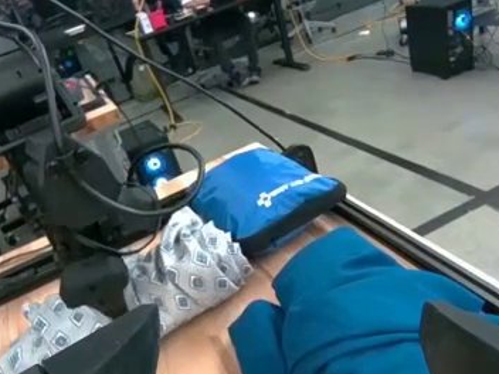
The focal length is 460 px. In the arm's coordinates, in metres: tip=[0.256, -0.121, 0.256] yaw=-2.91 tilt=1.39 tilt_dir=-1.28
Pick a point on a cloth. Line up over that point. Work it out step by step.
Cloth: at (192, 272)
Going straight down, the gripper lands: below the image
Gap right in the image ≈ -0.138 m
Gap up in the image ≈ 0.323 m
Image right, in the arm's axes = (cos(yaw), sin(yaw)) = (cos(-2.91), sin(-2.91)) = (-0.973, -0.230)
Image up, in the arm's axes = (-sin(yaw), cos(yaw)) = (0.230, -0.973)
Move = gap right · image right + gap up · image up = -0.138 · (-0.973, -0.230) + 0.323 · (0.230, -0.973) = (0.209, -0.283) m
New position = tip + move = (0.256, -0.121) + (0.209, -0.283) = (0.465, -0.404) m
Distance to move = √(0.209² + (-0.283)²) = 0.352 m
Lined up before moving (within 0.02 m)? 0.352 ≥ 0.02, so no
